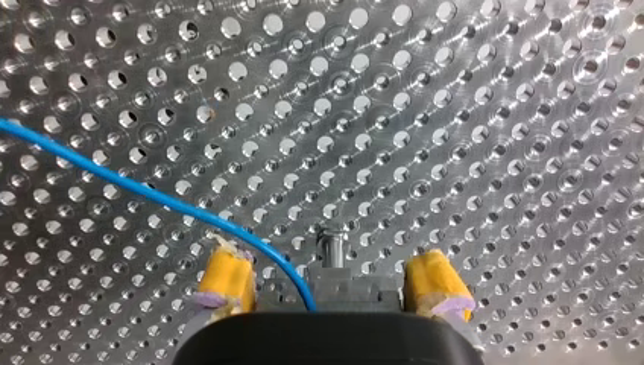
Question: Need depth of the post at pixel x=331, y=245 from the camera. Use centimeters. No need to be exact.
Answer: approximately 26 cm

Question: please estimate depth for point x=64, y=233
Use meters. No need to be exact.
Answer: approximately 0.27 m

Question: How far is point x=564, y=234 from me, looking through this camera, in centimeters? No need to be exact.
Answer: approximately 26 cm

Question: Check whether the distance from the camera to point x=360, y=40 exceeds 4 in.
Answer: yep

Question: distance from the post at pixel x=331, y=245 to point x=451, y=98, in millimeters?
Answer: approximately 101 mm

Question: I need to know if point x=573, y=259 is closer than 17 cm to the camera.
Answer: nope

